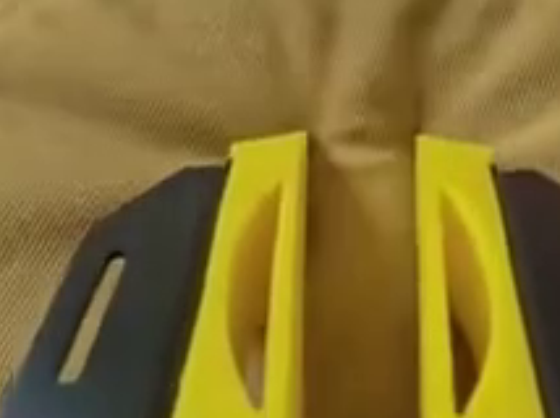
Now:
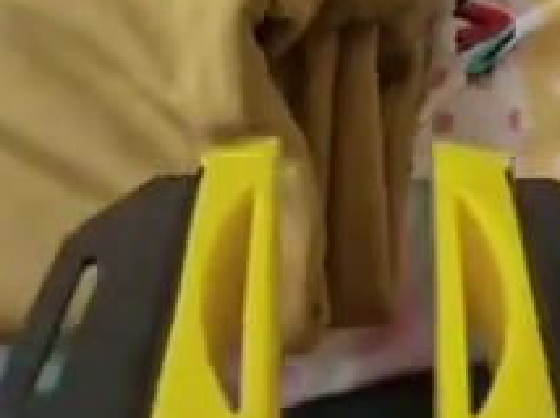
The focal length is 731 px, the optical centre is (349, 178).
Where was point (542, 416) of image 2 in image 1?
moved
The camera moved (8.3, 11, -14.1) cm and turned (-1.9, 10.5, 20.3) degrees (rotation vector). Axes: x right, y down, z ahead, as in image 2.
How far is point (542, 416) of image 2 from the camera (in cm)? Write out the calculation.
In image 1: it moved, so can't triangulate
Depth ≈ 7.5 cm
